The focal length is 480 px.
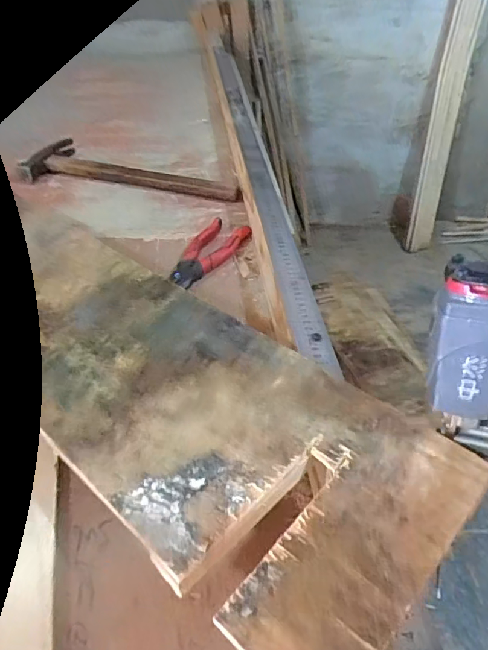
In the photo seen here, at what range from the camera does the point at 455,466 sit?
1.092ft

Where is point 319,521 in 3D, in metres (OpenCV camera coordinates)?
(0.048, 0.124, 0.303)

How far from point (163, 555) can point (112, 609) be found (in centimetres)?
7.0

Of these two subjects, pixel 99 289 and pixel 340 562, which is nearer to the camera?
pixel 340 562

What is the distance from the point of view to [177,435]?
1.223 feet

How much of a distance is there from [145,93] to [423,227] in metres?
1.451

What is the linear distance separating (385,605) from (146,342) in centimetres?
29.4

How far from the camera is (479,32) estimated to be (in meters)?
1.649

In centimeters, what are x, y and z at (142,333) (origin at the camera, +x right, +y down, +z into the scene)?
(-10.0, 0.8, 47.2)

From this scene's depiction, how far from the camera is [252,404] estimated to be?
15.46 inches

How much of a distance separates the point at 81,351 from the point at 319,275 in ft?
4.864

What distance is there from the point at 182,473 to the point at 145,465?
2.9 centimetres

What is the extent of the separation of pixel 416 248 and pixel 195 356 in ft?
6.497

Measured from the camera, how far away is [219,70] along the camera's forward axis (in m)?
1.471

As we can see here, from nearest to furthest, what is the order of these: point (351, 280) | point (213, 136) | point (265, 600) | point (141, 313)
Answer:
point (265, 600) → point (141, 313) → point (213, 136) → point (351, 280)

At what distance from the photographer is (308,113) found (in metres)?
2.032

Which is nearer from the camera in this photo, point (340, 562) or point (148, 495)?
point (340, 562)

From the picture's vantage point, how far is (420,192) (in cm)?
208.2

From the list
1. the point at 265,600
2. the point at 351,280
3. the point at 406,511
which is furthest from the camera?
the point at 351,280

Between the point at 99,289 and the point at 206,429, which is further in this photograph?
the point at 99,289

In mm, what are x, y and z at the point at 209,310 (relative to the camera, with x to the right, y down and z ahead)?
(-35, -14, 488)

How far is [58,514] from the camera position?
38.0 centimetres

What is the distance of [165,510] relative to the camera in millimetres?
328
